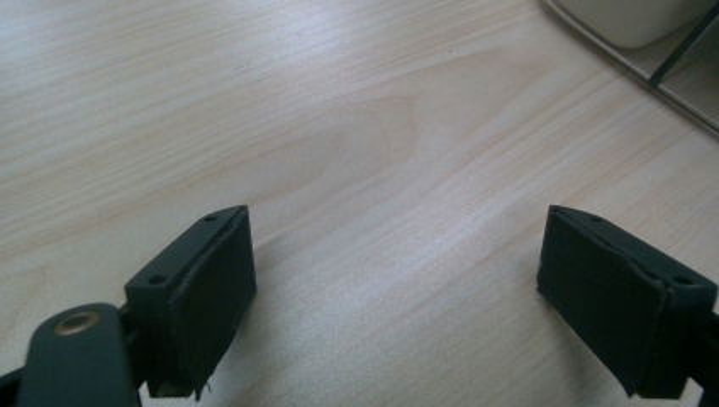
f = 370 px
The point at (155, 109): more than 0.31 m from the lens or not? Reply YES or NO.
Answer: NO.
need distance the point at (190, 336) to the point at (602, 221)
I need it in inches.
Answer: 3.4 in.
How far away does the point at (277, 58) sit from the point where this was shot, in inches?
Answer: 6.0 in.
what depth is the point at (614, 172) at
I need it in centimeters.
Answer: 12.4 cm.
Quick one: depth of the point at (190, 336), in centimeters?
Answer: 6.3 cm.
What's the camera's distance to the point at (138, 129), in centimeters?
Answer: 13.3 cm.
